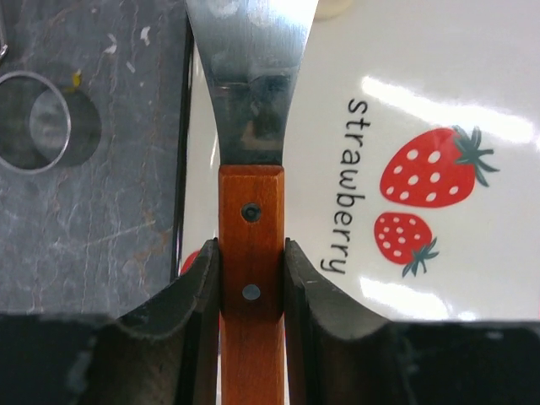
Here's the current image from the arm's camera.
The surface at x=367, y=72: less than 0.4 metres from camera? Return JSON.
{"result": true}
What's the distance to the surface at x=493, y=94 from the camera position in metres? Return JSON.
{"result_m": 0.208}
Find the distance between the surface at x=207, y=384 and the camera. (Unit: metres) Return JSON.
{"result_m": 0.087}
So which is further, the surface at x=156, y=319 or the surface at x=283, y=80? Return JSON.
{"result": "surface at x=283, y=80"}
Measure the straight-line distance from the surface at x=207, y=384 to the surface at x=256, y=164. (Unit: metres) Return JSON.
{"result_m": 0.072}
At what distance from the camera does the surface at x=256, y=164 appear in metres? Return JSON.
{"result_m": 0.129}
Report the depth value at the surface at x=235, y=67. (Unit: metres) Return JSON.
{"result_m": 0.120}
